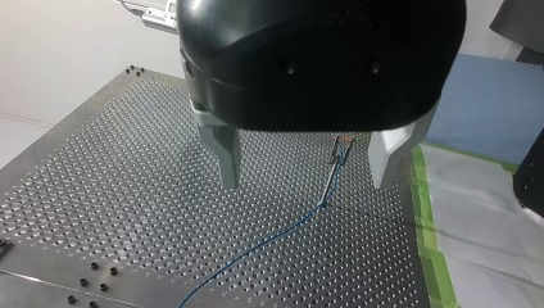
1. Find which of the surface at (x=404, y=291) and the small clip at (x=343, y=145) lies farther from the camera.
The small clip at (x=343, y=145).
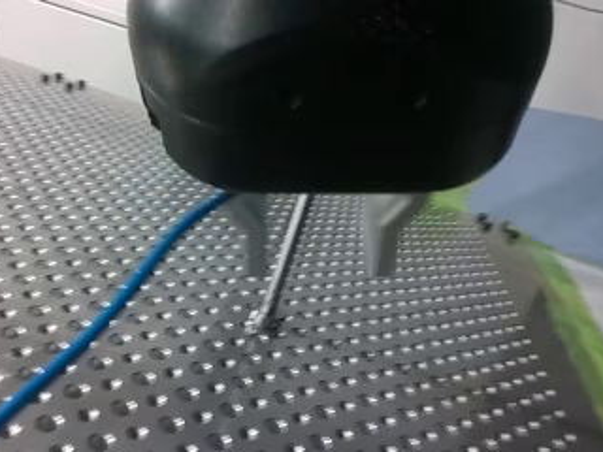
2. Find which of the perforated table at (x=10, y=189) and the thin post at (x=287, y=262) lies farther from the camera.
The perforated table.
